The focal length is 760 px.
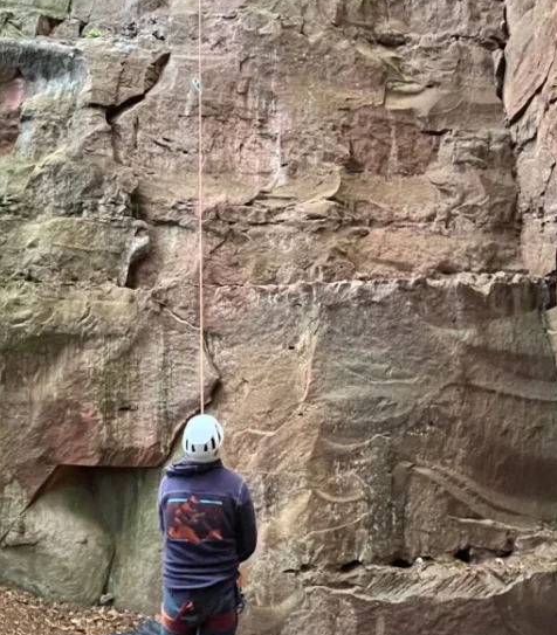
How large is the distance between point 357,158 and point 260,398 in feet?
6.97

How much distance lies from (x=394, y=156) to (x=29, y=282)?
9.58 ft

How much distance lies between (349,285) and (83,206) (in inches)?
78.5

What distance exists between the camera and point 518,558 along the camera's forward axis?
4.59m

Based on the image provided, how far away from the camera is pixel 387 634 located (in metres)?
4.34

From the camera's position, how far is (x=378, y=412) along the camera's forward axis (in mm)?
4832

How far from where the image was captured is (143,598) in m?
4.74

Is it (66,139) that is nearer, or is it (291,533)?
(291,533)

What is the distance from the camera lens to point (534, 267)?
5.53m

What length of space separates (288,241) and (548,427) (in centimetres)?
218

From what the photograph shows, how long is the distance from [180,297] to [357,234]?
54.9 inches

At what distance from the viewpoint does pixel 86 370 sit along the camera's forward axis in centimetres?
503

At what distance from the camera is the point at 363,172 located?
5867mm

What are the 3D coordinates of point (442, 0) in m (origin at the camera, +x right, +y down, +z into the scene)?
(1.42, -2.75, 6.43)

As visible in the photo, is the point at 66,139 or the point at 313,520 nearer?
the point at 313,520

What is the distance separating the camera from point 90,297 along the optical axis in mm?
5161

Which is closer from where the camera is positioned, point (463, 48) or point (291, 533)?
point (291, 533)

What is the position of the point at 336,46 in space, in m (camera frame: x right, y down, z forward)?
(0.48, -2.24, 6.14)

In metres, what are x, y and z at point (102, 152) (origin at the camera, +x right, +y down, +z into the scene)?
(-1.31, -1.23, 5.58)

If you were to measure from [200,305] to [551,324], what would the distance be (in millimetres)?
2423

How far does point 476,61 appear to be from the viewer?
20.5 ft
